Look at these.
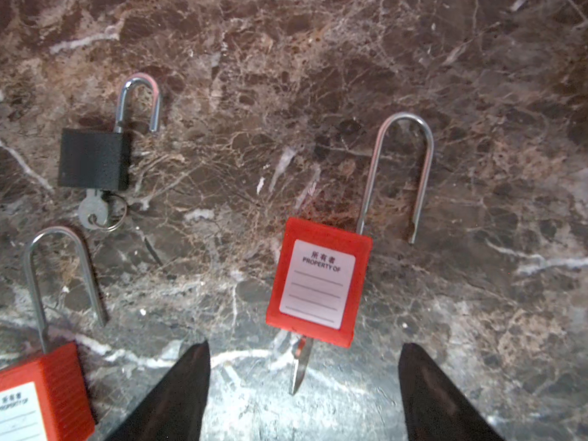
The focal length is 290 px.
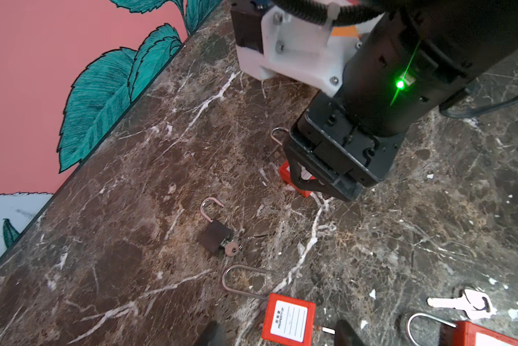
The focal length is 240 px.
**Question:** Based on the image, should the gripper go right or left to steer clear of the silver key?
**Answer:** Left

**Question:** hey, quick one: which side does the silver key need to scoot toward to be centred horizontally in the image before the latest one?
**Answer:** Right

